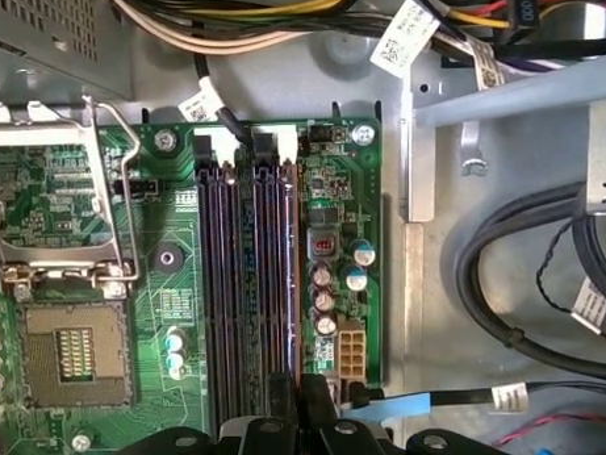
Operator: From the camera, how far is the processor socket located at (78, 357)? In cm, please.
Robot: About 19.4 cm from the camera.
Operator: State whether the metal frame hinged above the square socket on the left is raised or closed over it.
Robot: Raised, off the socket
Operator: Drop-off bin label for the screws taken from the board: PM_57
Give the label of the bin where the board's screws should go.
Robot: The screws should go in the bin labelled PM_57.
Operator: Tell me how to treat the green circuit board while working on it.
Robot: Hold it by its edges, ground yourself against static, and avoid touching the exposed contacts.
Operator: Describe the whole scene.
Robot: A green computer motherboard sits inside a grey metal case, with long dark slots running down its middle. Bundles of coloured and black cables with white tags run along the top and right side. Dark gripper parts reach in from the bottom edge.
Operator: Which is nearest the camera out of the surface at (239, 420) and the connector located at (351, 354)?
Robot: Closer: the surface at (239, 420)
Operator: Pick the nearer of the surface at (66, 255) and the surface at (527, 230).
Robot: The surface at (66, 255) sits closer.
